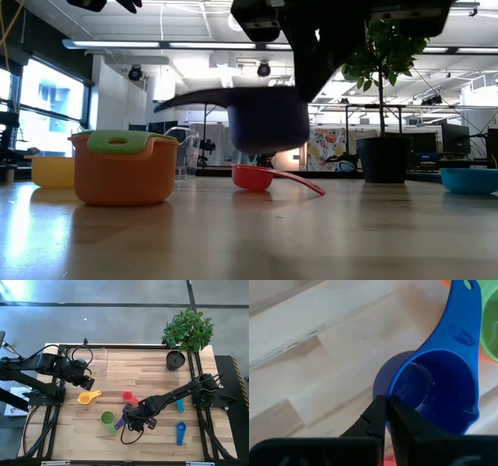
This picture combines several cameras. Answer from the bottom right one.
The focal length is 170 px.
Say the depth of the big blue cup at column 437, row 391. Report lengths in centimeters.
It's roughly 14.5 cm from the lens.

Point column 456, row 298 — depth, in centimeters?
11.6 cm, roughly.

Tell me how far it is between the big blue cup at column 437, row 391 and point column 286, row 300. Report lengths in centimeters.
Close to 17.5 cm.

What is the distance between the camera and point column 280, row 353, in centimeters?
Its depth is about 17.8 cm.

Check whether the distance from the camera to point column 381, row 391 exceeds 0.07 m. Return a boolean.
true

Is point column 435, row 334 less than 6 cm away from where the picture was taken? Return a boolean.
false

